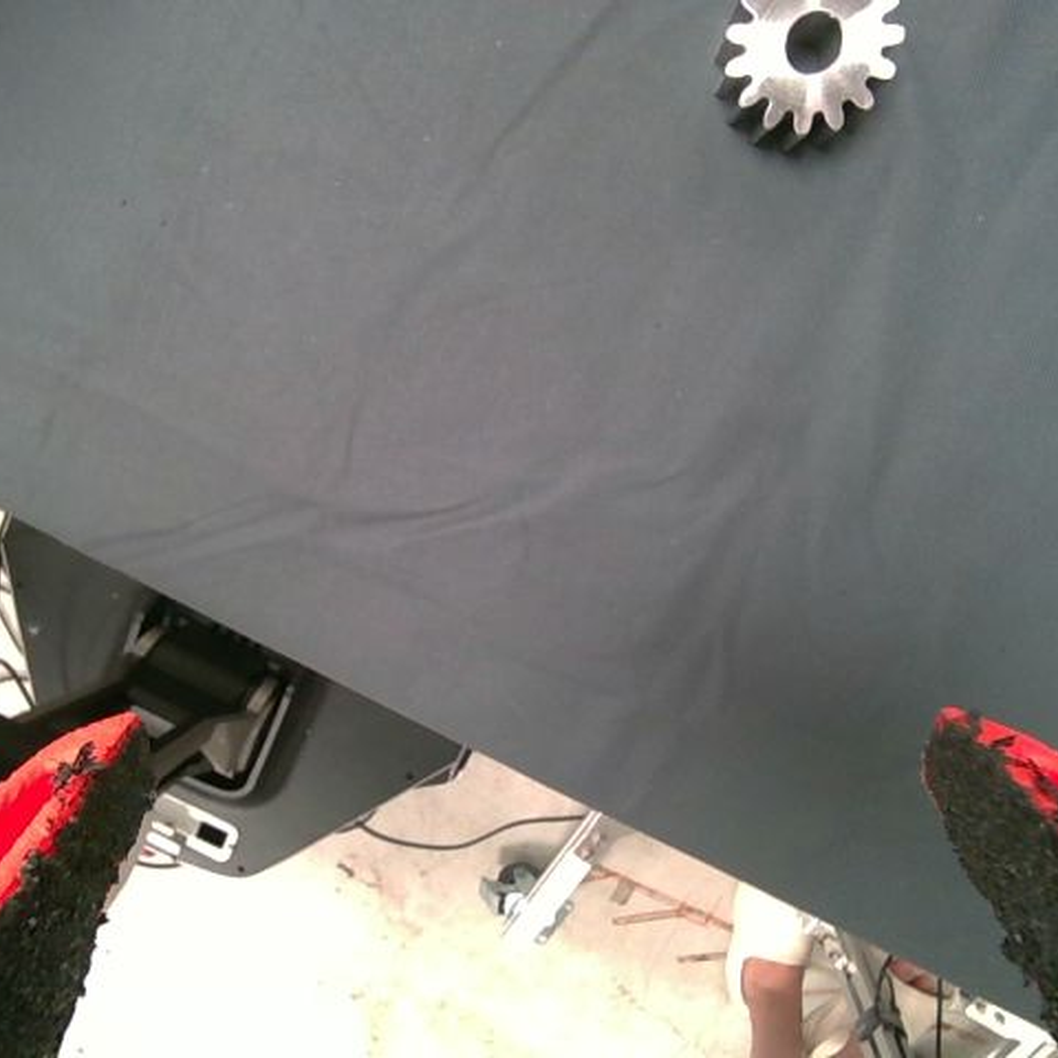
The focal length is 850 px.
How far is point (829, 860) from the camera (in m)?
0.344
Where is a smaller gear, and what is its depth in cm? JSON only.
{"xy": [799, 60], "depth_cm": 26.1}
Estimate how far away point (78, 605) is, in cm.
97.9
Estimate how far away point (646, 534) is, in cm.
32.5
